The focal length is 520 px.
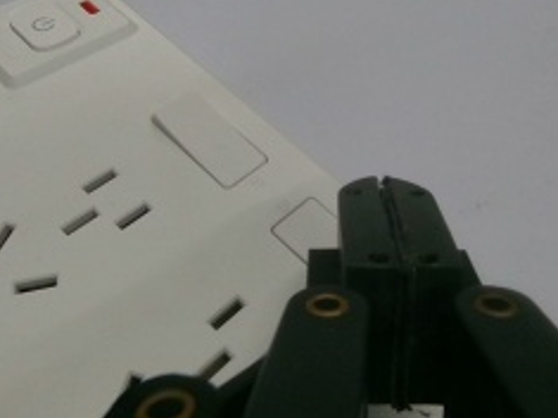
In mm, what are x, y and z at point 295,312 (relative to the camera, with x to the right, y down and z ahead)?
(2, 14, 71)

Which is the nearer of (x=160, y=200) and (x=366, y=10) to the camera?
(x=160, y=200)

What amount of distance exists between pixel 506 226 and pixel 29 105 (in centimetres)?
13.6

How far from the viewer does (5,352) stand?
101 millimetres

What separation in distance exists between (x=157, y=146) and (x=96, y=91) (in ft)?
0.081

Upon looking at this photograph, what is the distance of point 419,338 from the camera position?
0.253ft

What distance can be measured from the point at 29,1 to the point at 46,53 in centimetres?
2.5

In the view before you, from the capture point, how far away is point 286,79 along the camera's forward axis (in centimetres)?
17.9

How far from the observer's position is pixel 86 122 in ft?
0.432

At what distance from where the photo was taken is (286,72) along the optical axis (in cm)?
18.1

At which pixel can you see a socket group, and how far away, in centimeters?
(67,231), 11.5 centimeters

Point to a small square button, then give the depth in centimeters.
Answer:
[307, 226], 11.9 centimeters

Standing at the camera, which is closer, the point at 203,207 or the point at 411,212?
the point at 411,212

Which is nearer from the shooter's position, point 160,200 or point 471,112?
point 160,200

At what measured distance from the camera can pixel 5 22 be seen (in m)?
0.147

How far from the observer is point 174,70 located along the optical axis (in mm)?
143

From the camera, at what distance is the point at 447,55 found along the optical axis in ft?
0.630

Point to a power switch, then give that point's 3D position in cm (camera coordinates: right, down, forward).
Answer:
(41,32), at (-6.4, -4.8, 14.4)

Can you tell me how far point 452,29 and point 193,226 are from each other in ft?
0.472

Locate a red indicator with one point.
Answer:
(93, 8)

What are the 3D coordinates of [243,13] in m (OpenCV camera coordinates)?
(-0.013, -0.075, 0.197)

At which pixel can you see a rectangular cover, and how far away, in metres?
(207, 141), 0.129 metres
